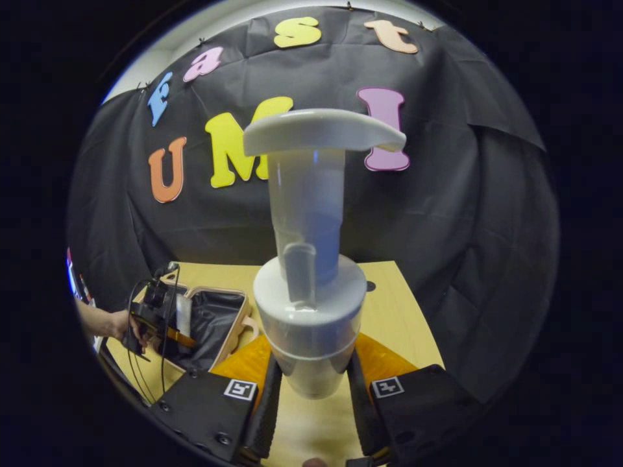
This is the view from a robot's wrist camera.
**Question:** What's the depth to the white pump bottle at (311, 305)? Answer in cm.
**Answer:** About 7 cm

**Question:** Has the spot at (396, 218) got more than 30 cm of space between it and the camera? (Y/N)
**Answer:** Y

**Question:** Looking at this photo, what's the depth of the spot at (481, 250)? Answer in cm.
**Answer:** About 63 cm

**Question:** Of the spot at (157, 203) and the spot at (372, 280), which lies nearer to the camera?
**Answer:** The spot at (372, 280)

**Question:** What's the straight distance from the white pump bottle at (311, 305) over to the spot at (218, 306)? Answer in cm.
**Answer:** About 61 cm

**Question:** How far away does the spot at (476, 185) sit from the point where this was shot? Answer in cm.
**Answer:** About 58 cm

